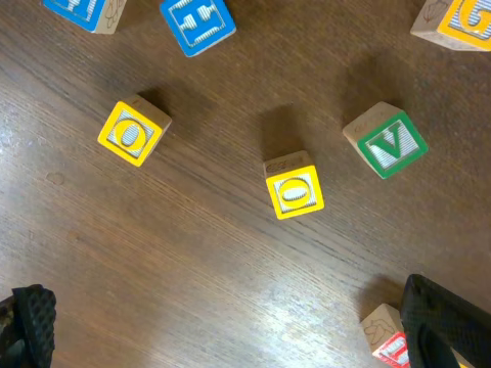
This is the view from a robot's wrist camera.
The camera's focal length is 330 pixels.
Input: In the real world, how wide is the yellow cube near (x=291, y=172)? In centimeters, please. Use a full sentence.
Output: The yellow cube near (x=291, y=172) is approximately 2.9 centimeters in width.
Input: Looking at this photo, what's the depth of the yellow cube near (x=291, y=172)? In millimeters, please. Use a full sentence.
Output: The distance between the lens and the yellow cube near (x=291, y=172) is 199 millimeters.
